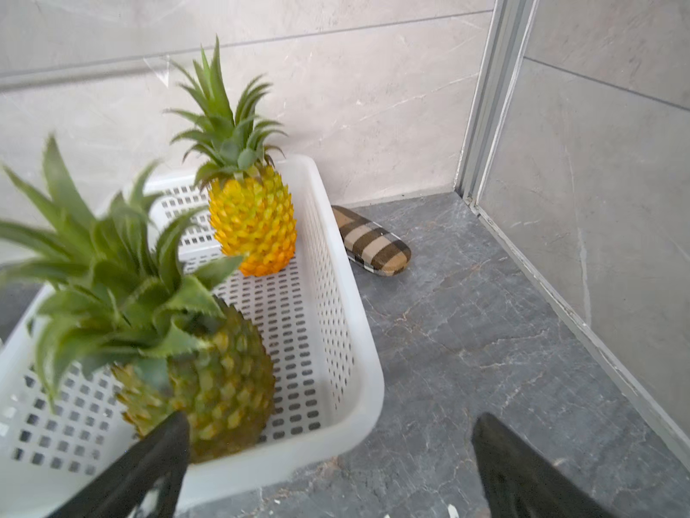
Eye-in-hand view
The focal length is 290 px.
### Compute the lateral displacement of the white perforated basket near <25, 452> from the center of the fingertips. Tell me briefly.
Should be 21.4 centimetres left.

### How much more must the gripper move forward for its fingers to be level with the white perforated basket near <25, 452>? Tell me briefly.
5.8 centimetres ahead.

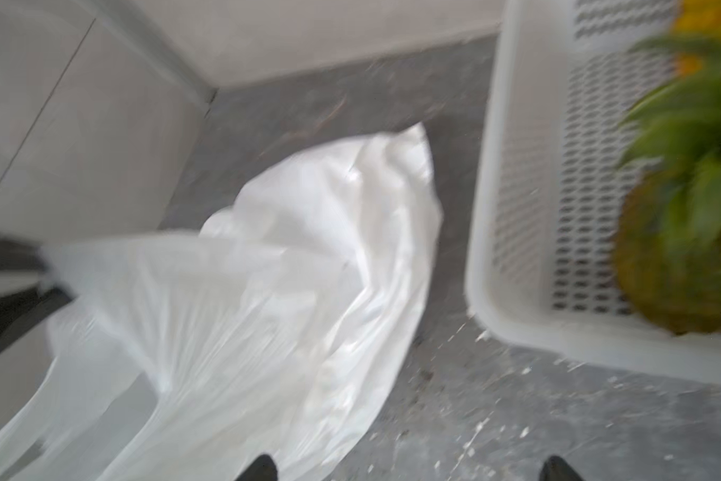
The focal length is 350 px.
### Compute the lateral displacement of the white perforated basket near <560, 145> from the center of the fingertips. Tell me briefly.
Should be 14.3 centimetres right.

### How much more must the gripper move forward for its fingers to be level with the white perforated basket near <560, 145>? Tell me briefly.
30.4 centimetres ahead.

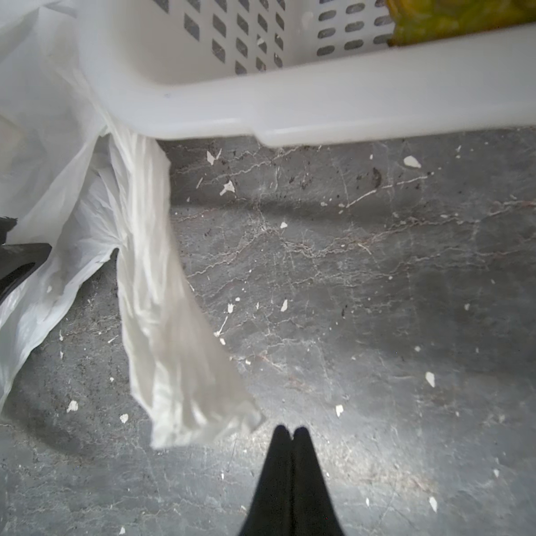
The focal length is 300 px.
### Compute the lateral displacement of the white perforated basket near <322, 86> from the center of the fingertips. Tell me briefly.
Should be 0.5 centimetres right.

### How much more must the gripper move forward for its fingers to be level with the white perforated basket near <322, 86>? Tell me briefly.
1.6 centimetres ahead.

